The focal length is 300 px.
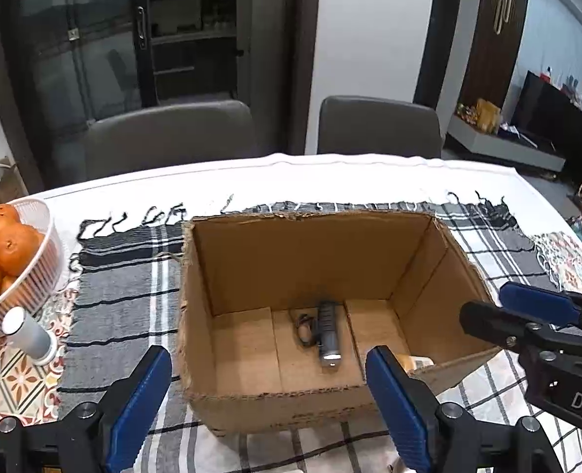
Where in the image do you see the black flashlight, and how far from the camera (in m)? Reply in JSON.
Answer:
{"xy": [328, 335], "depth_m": 0.300}

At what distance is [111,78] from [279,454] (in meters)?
1.55

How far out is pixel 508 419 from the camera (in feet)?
0.84

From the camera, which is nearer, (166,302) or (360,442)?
(360,442)

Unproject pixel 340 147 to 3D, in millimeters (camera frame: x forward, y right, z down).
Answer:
(696, 119, -213)

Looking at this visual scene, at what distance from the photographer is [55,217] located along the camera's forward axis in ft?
1.48

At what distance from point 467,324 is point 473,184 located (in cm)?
66.7

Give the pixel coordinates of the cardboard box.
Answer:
(198, 320)

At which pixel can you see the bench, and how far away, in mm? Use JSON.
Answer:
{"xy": [321, 177], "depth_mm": 583}

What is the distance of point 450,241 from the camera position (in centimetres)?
25.3

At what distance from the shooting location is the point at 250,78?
143.9 centimetres

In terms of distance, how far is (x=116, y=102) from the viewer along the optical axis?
1208 millimetres

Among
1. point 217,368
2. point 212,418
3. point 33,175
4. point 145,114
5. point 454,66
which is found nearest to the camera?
point 212,418

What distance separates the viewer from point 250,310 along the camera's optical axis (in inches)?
13.13

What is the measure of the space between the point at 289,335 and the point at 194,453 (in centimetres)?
16.3

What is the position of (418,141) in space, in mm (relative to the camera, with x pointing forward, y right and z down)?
(744, 347, -262)

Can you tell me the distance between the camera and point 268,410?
0.16 m

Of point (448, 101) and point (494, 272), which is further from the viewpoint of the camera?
point (448, 101)

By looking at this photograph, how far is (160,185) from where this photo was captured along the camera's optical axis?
0.53 m

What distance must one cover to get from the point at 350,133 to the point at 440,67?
2.63m
